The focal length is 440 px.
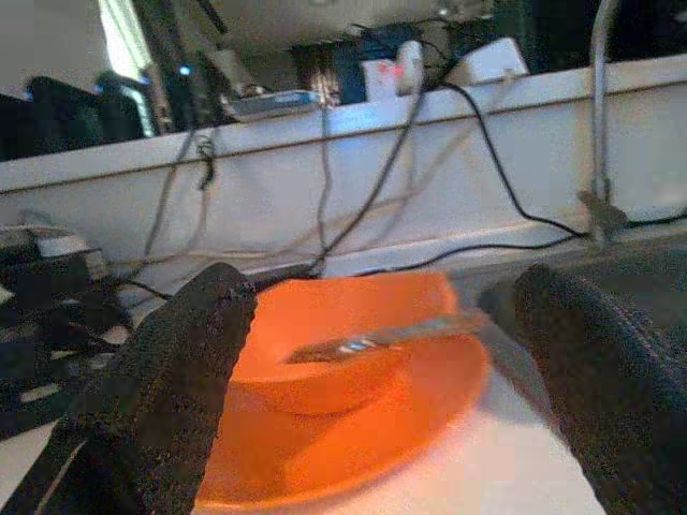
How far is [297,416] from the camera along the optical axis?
10.96 inches

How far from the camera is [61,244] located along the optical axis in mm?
521

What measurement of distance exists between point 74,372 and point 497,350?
356 mm

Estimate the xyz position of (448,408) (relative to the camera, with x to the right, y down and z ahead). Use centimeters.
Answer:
(5.9, 8.8, 25.5)

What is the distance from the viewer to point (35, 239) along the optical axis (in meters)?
0.579

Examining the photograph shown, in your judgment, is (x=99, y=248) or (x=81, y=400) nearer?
(x=81, y=400)

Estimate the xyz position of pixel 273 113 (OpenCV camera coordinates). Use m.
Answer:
(-0.093, -0.184, 0.532)

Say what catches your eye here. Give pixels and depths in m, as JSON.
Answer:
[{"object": "metal utensil", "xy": [376, 338], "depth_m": 0.213}, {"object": "orange plate", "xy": [354, 452], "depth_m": 0.235}]

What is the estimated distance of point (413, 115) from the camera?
0.549 metres

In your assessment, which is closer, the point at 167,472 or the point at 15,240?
the point at 167,472

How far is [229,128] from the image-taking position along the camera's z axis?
55.4 cm

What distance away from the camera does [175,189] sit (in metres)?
0.584

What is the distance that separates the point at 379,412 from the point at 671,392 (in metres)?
0.226

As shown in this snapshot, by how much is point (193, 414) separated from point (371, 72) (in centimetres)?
61.3

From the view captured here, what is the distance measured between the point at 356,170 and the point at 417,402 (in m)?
0.379

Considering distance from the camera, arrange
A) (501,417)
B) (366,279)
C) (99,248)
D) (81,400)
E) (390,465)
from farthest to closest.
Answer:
(99,248), (366,279), (501,417), (390,465), (81,400)

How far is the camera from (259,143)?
56.5 cm

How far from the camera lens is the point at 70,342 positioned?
480 mm
